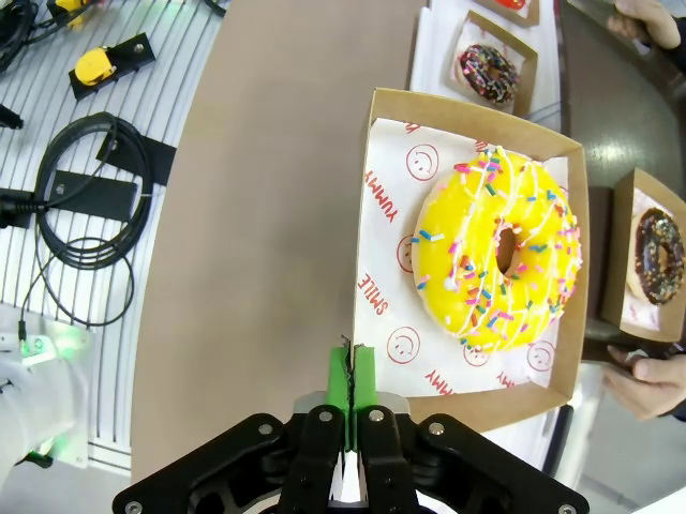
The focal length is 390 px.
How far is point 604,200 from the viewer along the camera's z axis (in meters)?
0.29

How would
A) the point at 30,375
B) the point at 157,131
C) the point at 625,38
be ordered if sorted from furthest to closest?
1. the point at 157,131
2. the point at 30,375
3. the point at 625,38

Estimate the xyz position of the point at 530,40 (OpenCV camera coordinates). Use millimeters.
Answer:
(302, -366, 503)

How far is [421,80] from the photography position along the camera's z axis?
0.44 metres

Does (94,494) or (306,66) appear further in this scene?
(94,494)

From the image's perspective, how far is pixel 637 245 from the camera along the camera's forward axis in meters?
0.28

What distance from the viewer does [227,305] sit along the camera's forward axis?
413 mm

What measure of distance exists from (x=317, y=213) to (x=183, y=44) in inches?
15.83

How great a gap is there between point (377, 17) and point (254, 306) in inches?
16.33

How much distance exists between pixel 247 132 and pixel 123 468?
550 mm

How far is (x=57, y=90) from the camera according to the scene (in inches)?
18.83

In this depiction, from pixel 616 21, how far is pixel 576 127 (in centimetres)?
21.5

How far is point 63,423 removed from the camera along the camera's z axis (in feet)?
1.43

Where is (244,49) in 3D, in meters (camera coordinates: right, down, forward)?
(-0.122, -0.267, 0.417)

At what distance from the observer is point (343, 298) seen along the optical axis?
44.3 cm

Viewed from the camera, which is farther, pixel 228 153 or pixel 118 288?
pixel 118 288

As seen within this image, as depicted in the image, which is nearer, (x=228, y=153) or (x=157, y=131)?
(x=228, y=153)

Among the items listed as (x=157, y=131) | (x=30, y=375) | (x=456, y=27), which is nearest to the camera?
(x=30, y=375)

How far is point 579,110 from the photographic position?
282 mm

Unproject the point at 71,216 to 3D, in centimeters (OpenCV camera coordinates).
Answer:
(-41.6, -7.5, 48.7)

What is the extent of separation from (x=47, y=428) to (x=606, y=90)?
2.564 ft

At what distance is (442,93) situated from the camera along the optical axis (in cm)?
45.7

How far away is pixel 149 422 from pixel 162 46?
57.2 cm
